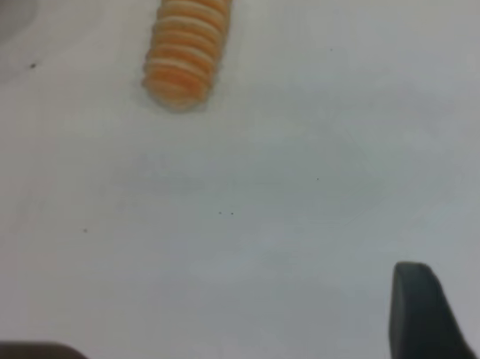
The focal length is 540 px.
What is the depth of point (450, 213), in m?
0.452
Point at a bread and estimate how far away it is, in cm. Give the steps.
Pixel: (188, 36)
Opposite edges: (153, 30), (224, 46)
Apparent span = √((224 − 153)² + (46 − 30)²) = 73 px
Actual span ≈ 6.4 cm
Depth = focal length × actual span ÷ apparent span = 540 × 6.4 ÷ 73 = 47.3 cm
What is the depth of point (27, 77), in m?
0.489
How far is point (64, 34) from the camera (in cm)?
51.1
